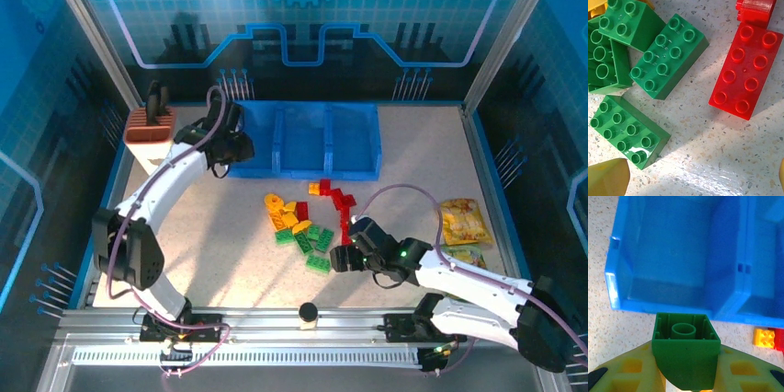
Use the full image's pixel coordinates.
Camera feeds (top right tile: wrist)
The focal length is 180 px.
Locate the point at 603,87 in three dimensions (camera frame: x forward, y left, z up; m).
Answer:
(0.155, 0.068, 0.009)

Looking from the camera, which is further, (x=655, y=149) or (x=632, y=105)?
(x=632, y=105)

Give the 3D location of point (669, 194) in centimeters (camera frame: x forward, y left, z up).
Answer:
(15.6, 1.4, -8.4)

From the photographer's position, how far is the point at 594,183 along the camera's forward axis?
2.70 inches

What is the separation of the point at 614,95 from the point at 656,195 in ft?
0.318

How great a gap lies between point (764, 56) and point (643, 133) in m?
0.107

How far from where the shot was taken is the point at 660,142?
14.5cm

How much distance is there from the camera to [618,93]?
17.9 centimetres

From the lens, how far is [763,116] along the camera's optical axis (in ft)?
0.441

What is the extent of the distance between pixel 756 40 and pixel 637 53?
0.109 meters

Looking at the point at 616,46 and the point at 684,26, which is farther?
the point at 616,46

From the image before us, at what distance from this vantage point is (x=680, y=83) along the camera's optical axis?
0.520 ft

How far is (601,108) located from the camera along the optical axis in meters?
0.156

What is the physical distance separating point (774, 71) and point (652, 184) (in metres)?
0.141

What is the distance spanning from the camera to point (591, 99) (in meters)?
0.189

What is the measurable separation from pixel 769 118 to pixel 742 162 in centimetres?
4.0

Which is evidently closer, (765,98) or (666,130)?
(765,98)

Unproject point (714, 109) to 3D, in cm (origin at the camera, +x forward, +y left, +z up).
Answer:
(14.7, -2.4, -0.9)

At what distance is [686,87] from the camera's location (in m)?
0.156

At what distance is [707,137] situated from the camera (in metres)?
0.148

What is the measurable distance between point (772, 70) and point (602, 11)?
153mm
